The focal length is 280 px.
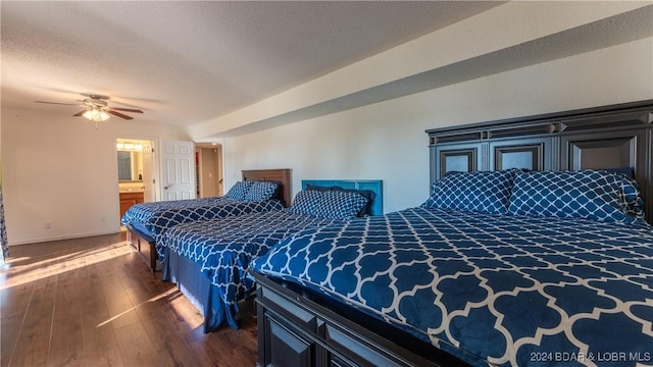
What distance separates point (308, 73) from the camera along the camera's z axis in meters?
3.07

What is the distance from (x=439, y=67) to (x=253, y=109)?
2936mm

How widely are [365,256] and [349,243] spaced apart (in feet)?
0.52

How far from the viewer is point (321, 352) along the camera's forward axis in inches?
47.6

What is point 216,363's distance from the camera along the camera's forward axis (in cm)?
176

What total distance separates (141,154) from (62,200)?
210 centimetres

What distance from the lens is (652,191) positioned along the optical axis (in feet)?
6.10

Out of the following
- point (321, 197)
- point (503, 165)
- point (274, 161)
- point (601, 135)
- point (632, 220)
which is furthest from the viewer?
point (274, 161)

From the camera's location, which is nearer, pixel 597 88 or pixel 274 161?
pixel 597 88

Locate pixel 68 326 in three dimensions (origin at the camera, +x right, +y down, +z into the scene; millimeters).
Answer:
(-1967, 1094, 2166)

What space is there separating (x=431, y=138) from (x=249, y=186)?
3.02 m

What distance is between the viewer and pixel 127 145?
6527mm

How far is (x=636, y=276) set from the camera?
32.0 inches

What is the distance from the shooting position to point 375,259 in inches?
42.1

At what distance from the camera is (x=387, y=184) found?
329cm

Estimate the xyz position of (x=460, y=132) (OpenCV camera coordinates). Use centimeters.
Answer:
(126, -48, 266)

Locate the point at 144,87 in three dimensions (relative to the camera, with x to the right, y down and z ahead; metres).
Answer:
(-2.22, -1.18, 3.46)

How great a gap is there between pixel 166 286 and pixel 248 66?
2393 mm

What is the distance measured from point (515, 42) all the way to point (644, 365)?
1.93m

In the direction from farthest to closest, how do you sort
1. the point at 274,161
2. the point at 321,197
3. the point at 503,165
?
1. the point at 274,161
2. the point at 321,197
3. the point at 503,165

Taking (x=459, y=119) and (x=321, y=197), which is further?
(x=321, y=197)

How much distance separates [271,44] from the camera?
7.82 feet

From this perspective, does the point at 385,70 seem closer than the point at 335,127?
Yes
